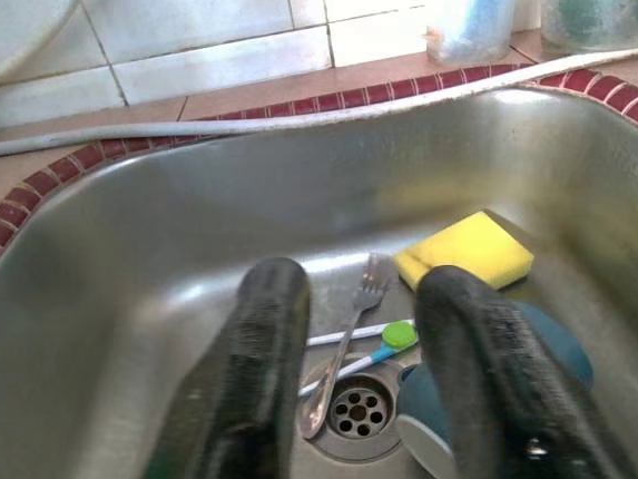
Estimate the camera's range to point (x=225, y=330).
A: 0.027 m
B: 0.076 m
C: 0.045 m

B: 0.076 m

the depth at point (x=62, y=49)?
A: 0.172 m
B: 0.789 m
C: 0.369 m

C: 0.369 m

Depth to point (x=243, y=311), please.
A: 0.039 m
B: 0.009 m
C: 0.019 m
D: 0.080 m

D: 0.080 m

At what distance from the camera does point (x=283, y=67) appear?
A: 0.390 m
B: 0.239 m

A: 0.390 m

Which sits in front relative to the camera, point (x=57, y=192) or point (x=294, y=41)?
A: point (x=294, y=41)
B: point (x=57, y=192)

B: point (x=57, y=192)

